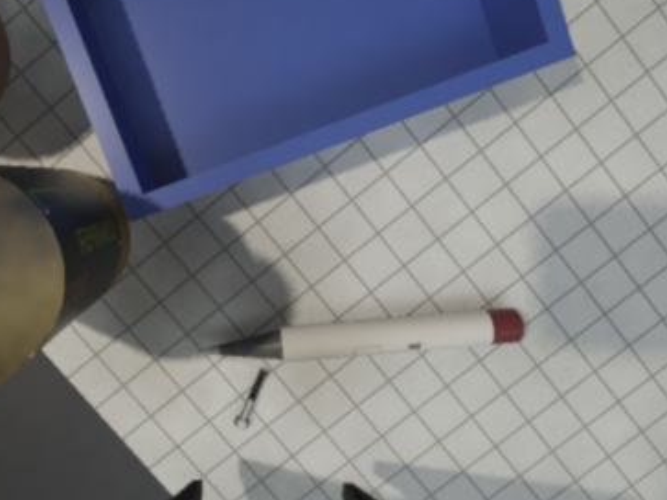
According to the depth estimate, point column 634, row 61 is 7.7 inches from the camera.
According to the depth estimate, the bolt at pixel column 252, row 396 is 7.2 inches from the camera.
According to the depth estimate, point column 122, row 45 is 6.3 inches from the camera.
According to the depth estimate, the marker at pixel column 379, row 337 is 7.1 inches from the camera.
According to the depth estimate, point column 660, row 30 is 7.7 inches from the camera.
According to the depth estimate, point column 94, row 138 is 6.5 inches from the camera.
